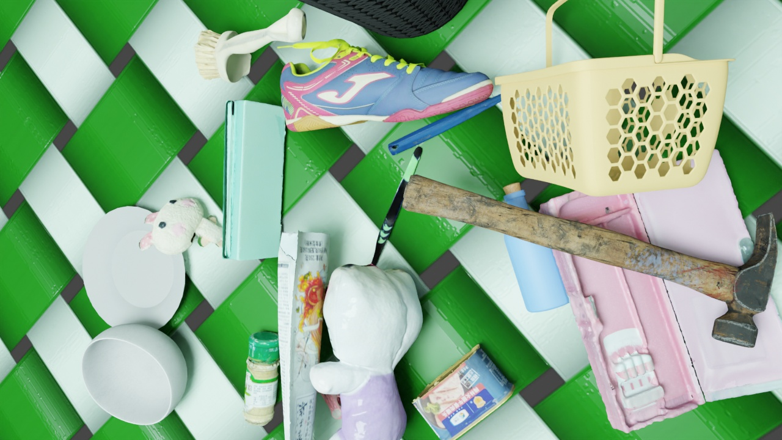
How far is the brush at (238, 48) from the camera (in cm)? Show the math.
Edges: (195, 60), (305, 32)
True size across the line of sight ≈ 11.8 cm
Apparent size = √((305 - 195)² + (60 - 32)²) = 114 px
Focal length ≈ 560 px
Distance from the camera = focal length · true size / apparent size = 560 · 11.8 / 114 = 58.0 cm
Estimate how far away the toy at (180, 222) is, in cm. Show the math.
Edges: (139, 244), (222, 229)
True size across the line of sight ≈ 10.6 cm
Apparent size = √((222 - 139)² + (244 - 229)²) = 84 px
Distance from the camera = focal length · true size / apparent size = 560 · 10.6 / 84 = 70.7 cm
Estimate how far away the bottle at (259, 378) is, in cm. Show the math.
Edges: (265, 331), (258, 425)
True size across the line of sight ≈ 11.7 cm
Apparent size = √((265 - 258)² + (425 - 331)²) = 94 px
Distance from the camera = focal length · true size / apparent size = 560 · 11.7 / 94 = 69.7 cm
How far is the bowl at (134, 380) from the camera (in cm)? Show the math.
Edges: (82, 374), (188, 374)
True size across the line of sight ≈ 13.8 cm
Apparent size = 188 - 82 = 106 px
Distance from the camera = focal length · true size / apparent size = 560 · 13.8 / 106 = 72.9 cm
